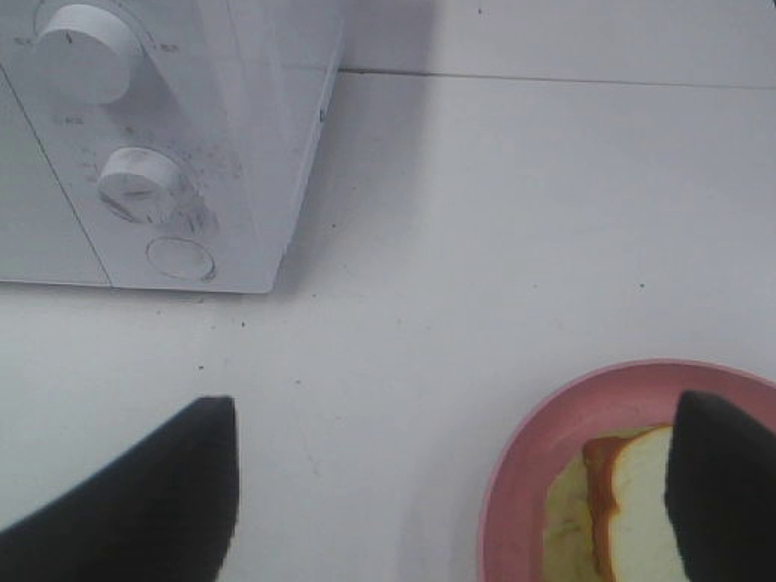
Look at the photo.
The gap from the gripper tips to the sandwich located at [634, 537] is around 22.1 cm.
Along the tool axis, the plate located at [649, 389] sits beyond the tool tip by 23.9 cm.
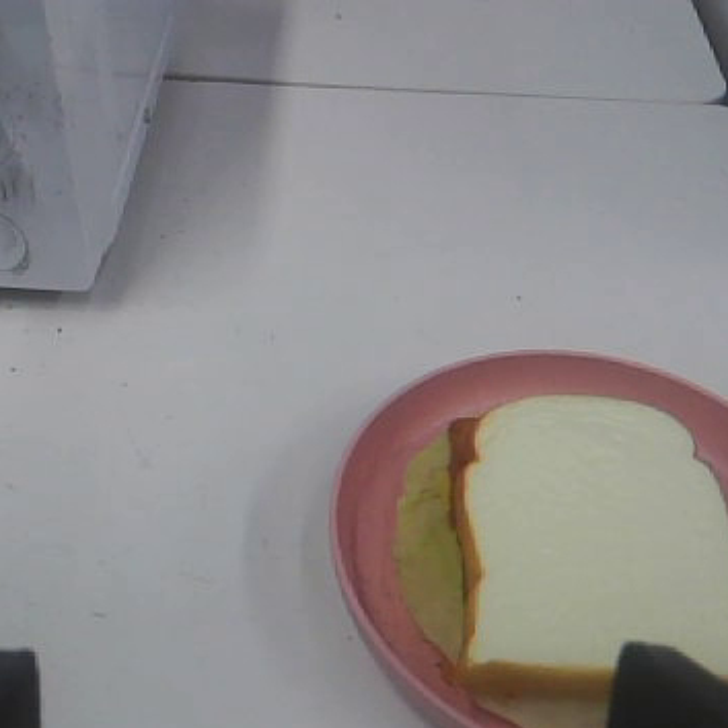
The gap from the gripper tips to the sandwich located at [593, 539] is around 28.1 cm.
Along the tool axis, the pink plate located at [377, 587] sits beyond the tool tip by 26.2 cm.
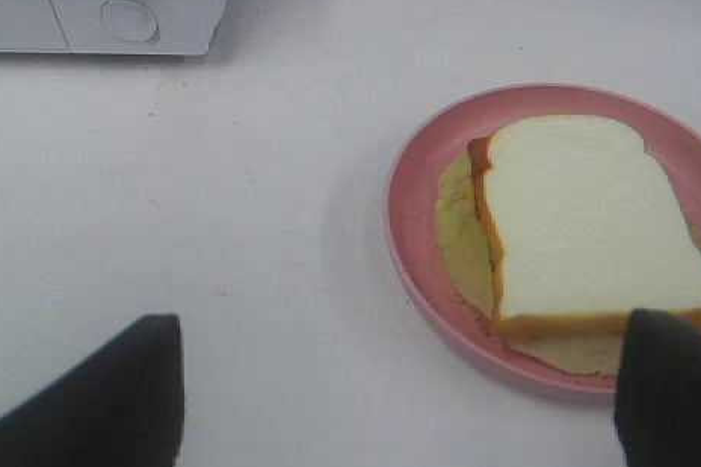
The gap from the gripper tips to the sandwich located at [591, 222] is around 28.6 cm.
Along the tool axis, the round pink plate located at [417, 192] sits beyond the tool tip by 30.7 cm.
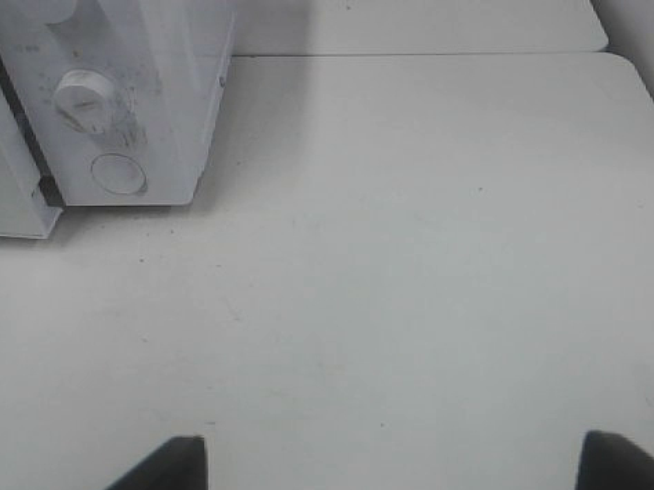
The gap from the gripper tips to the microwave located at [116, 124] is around 41.6 cm.
